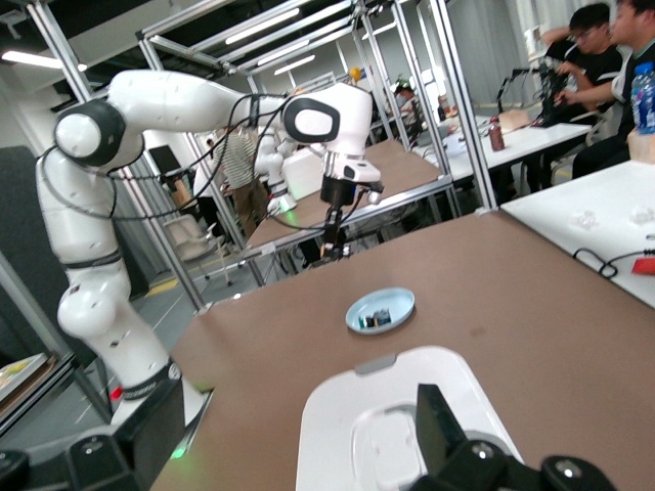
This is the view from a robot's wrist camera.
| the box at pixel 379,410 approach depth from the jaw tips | 31.9cm. |
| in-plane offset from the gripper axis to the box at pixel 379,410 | Right 7.7cm, down 18.7cm. |
